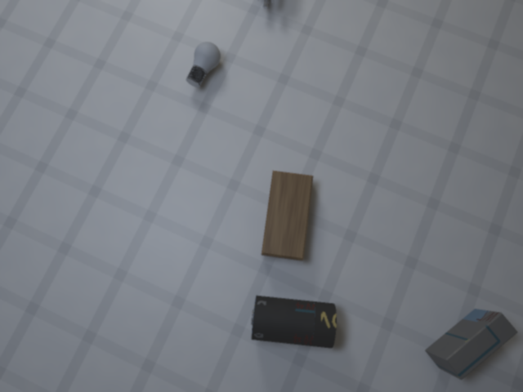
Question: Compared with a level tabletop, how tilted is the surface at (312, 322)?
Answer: Roughly 8°

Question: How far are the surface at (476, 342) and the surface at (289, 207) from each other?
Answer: Roughly 163 mm

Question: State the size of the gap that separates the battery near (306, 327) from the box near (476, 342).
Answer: Roughly 75 mm

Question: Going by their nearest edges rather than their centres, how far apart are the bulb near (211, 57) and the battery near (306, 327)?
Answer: Roughly 185 mm

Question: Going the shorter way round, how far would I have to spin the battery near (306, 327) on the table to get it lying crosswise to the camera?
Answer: Roughly 6°

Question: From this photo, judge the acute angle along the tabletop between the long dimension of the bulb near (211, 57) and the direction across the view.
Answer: Roughly 65°

